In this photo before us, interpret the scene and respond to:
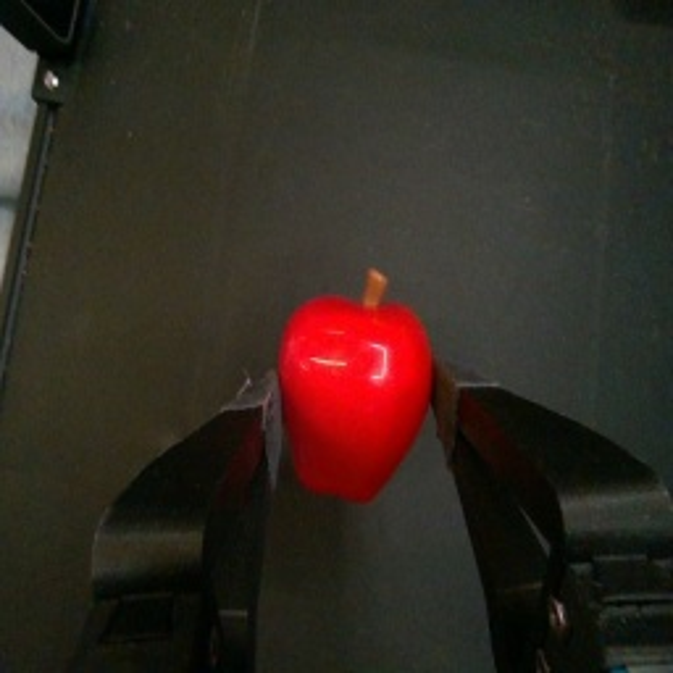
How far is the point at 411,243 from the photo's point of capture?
0.255 metres

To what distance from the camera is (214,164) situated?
26.9cm

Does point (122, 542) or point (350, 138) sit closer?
point (122, 542)

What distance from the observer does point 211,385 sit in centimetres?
24.6

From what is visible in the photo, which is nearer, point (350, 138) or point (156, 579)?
point (156, 579)

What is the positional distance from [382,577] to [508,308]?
5.41 inches

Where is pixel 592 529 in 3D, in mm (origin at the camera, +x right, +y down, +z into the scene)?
(44, 25, 71)

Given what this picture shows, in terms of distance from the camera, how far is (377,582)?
0.226 m

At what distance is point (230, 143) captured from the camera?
0.271 metres

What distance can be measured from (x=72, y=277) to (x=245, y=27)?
17.1cm

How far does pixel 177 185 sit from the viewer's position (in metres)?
0.268

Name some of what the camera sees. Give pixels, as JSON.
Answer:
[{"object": "brown stem", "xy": [374, 290]}]

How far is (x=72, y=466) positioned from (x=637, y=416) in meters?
0.329

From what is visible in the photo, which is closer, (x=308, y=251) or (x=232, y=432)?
(x=232, y=432)

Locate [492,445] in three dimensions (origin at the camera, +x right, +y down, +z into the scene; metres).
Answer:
(0.038, 0.019, 0.099)

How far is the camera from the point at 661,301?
243 mm

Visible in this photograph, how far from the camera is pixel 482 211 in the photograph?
0.256 m

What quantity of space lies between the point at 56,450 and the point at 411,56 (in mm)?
292
